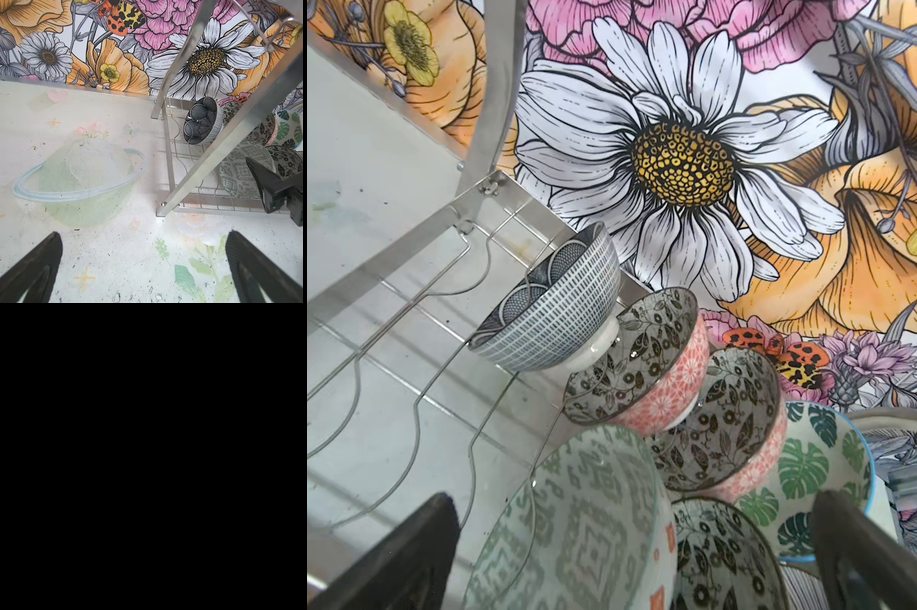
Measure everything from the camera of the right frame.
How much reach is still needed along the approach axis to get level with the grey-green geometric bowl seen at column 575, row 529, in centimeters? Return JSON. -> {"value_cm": 7.6}
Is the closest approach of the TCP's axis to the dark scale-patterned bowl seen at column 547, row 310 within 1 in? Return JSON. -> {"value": false}
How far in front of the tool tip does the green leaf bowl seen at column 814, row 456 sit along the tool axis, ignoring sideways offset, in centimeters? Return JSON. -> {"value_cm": 16.1}
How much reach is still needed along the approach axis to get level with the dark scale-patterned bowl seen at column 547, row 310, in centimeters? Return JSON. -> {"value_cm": 10.9}
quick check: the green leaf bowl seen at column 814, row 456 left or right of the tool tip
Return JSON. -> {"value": "right"}
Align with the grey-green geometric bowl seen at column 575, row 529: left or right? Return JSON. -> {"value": "left"}
